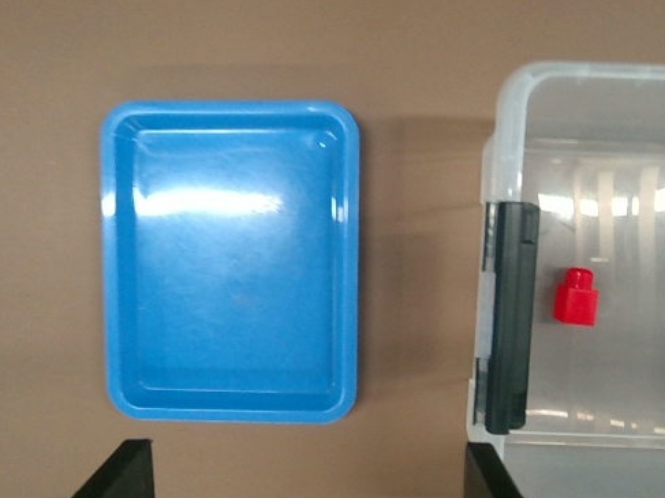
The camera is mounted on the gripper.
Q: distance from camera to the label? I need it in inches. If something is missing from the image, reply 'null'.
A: null
Q: distance camera the red block
I need it in inches. If something is missing from the image, reply 'null'.
A: Around 20.7 in
